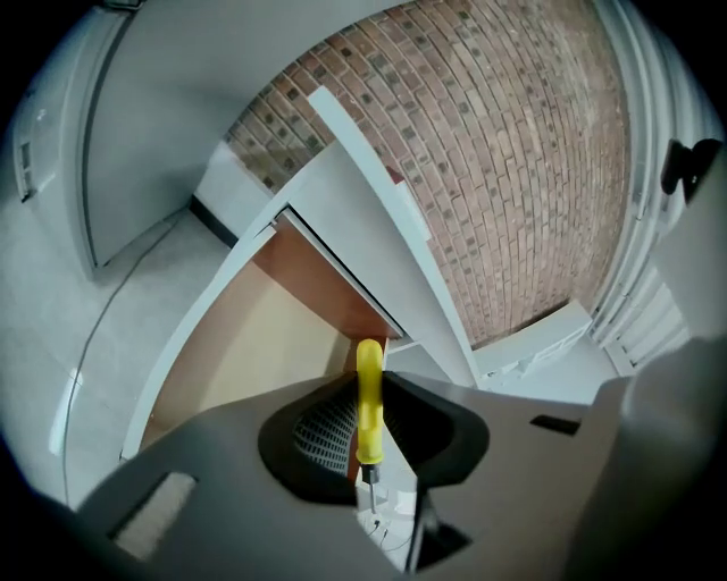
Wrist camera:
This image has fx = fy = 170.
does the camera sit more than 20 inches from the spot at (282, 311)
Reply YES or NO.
NO
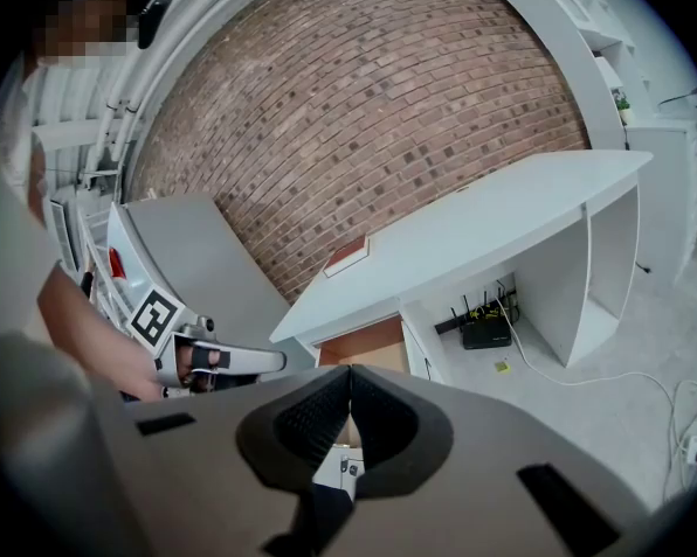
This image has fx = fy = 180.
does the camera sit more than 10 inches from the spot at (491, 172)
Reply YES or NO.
YES
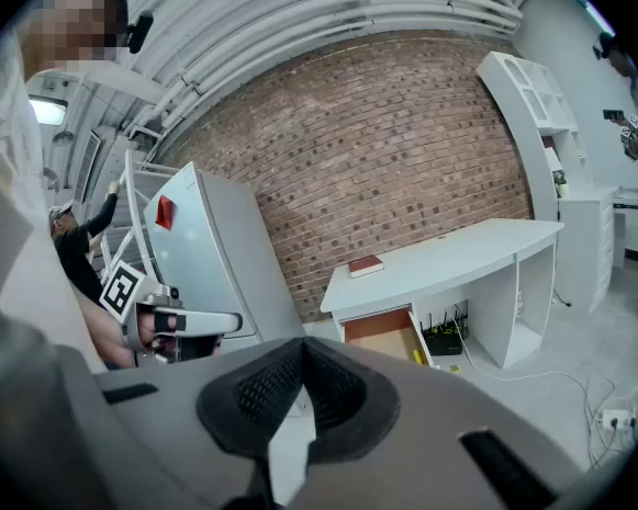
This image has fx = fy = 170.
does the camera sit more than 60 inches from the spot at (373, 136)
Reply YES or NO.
NO
